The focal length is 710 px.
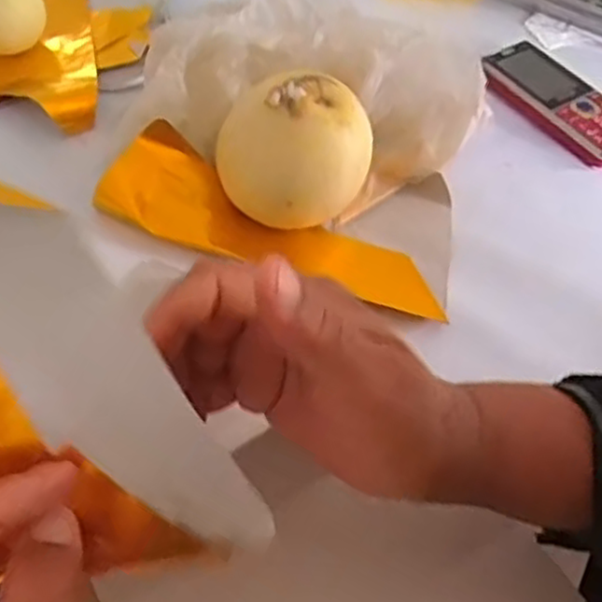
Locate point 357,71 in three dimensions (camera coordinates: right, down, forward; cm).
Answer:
(3.5, -14.4, 44.7)

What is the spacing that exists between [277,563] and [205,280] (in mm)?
143

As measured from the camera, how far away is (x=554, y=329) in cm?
41.2

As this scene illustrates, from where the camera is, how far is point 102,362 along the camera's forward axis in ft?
0.63

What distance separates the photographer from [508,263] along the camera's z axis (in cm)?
43.5

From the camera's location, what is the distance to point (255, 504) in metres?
0.22

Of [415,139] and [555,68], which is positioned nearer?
[415,139]

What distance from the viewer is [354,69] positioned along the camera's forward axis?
0.45 metres

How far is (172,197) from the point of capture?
1.332ft

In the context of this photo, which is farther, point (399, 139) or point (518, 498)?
point (399, 139)

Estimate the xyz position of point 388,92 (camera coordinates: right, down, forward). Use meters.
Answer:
(0.055, -0.131, 0.450)

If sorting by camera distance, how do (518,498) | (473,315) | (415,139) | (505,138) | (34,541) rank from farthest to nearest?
(505,138) > (415,139) > (473,315) > (518,498) > (34,541)

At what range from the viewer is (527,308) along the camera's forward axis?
41.9 cm

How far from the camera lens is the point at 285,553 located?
31.4cm

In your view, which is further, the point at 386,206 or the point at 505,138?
the point at 505,138

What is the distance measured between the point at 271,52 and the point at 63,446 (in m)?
0.31

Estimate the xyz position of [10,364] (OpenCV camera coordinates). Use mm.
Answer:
(-80, 17, 190)

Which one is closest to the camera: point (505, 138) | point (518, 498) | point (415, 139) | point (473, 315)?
point (518, 498)

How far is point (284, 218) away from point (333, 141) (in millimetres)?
52

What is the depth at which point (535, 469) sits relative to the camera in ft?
0.91

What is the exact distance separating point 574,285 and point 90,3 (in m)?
0.39

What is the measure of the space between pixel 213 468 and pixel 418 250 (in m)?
0.24

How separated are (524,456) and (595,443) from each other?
1.08 inches
